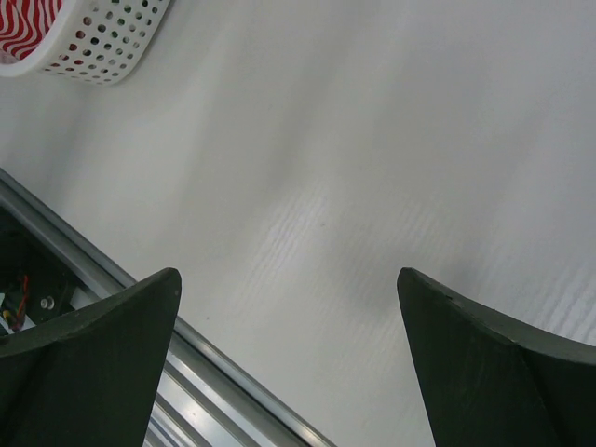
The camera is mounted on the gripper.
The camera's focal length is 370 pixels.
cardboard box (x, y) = Not in the image
